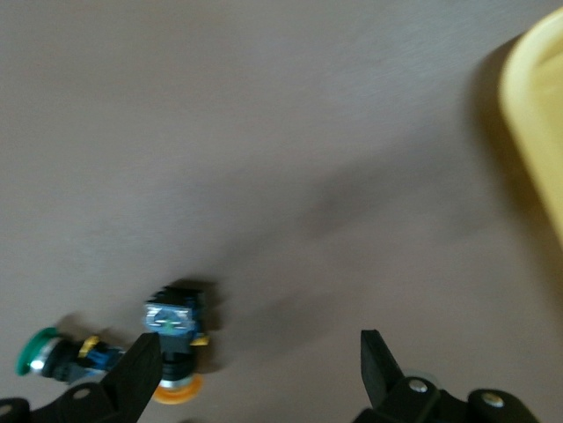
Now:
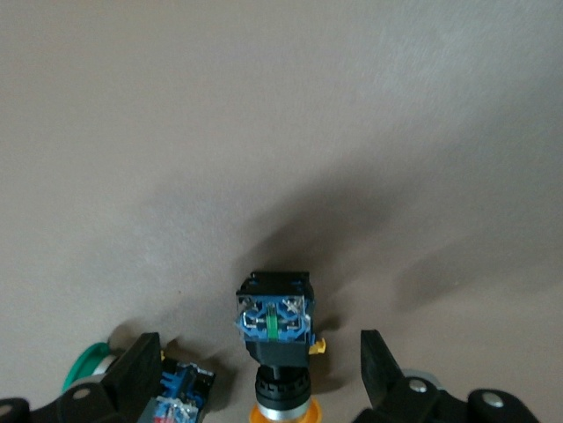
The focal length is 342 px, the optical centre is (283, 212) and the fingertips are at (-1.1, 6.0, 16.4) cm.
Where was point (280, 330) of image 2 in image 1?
[174, 329]
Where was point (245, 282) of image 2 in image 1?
[157, 294]
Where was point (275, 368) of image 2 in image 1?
[171, 353]
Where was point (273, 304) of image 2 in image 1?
[170, 311]
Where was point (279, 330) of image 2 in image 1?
[173, 328]
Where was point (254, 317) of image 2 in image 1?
[158, 319]
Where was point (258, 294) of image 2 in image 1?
[161, 303]
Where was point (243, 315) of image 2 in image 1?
[150, 316]
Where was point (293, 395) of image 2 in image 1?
[180, 371]
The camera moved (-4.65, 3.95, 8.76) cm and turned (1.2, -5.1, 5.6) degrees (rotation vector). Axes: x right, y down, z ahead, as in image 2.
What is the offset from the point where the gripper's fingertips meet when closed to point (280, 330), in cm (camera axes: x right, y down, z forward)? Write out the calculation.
Same point in image 1: (174, 329)
Lens distortion: small
Without the rotation = (174, 329) rotated by (-1.2, 5.1, -5.6) degrees = (218, 343)
Parallax in x = 218 - 280 = -62 px
Pixels from centre = 218 - 283 = -65 px
Depth = (focal length * move right - pixels from centre * move ahead) / parallax = (342 * (-4.65) - (-65) * 8.76) / (-62) = (-1590.3 - (-569.4)) / (-62) = -1020.9 / (-62) = 16.5 cm
Right of the camera = (x - centre x) * depth / focal length = (280 - 283) * 16.5 / 342 = -0.1 cm
Down from the camera = (y - centre y) * depth / focal length = (330 - 212) * 16.5 / 342 = 5.7 cm
From the fingertips = (right, down, depth) - fingertips = (-0.1, 5.7, 16.5) - (-1.1, 6.0, 16.4) = (1.0, -0.3, 0.1) cm
Between the fingers? yes
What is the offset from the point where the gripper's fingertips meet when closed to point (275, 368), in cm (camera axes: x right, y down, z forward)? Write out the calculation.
Same point in image 1: (171, 353)
Lens distortion: small
Without the rotation = (171, 353) rotated by (-1.2, 5.1, -5.6) degrees = (217, 367)
Parallax in x = 217 - 275 = -58 px
Pixels from centre = 217 - 283 = -66 px
Depth = (focal length * move right - pixels from centre * move ahead) / parallax = (342 * (-4.65) - (-66) * 8.76) / (-58) = (-1590.3 - (-578.16)) / (-58) = -1012.14 / (-58) = 17.5 cm
Right of the camera = (x - centre x) * depth / focal length = (275 - 283) * 17.5 / 342 = -0.4 cm
Down from the camera = (y - centre y) * depth / focal length = (368 - 212) * 17.5 / 342 = 8.0 cm
From the fingertips = (right, down, depth) - fingertips = (-0.4, 8.0, 17.5) - (-1.1, 6.0, 16.4) = (0.7, 2.0, 1.1) cm
Between the fingers? no
